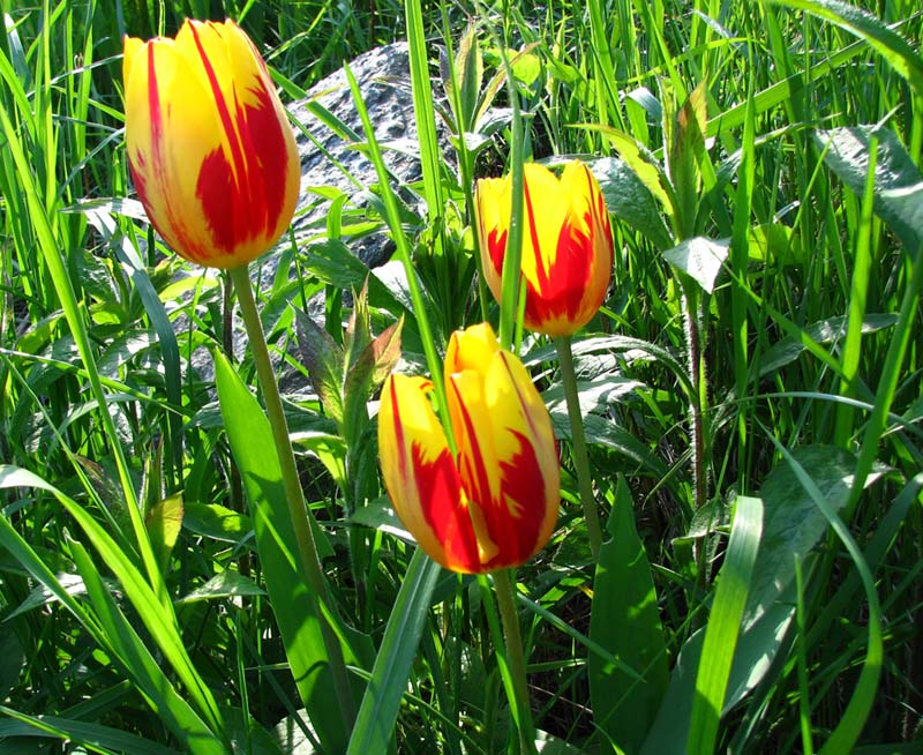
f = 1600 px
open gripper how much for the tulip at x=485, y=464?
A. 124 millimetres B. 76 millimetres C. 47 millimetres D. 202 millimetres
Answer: C. 47 millimetres
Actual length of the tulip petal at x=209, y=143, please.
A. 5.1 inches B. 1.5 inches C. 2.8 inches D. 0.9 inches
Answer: C. 2.8 inches
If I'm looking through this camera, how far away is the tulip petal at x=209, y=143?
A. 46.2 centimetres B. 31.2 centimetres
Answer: A. 46.2 centimetres
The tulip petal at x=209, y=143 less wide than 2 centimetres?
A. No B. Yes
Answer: A. No
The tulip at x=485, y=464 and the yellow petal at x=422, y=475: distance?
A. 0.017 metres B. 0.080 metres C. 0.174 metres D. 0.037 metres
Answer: A. 0.017 metres
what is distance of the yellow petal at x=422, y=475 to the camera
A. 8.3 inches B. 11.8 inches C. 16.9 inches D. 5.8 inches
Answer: C. 16.9 inches
